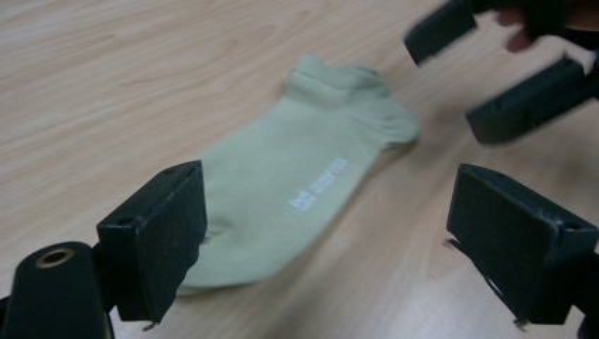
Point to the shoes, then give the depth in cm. not found
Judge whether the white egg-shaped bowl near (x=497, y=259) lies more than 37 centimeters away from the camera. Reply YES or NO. not in view
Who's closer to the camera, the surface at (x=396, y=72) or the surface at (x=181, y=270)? surface at (x=181, y=270)
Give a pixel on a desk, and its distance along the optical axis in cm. (x=106, y=85), 21.0 centimeters
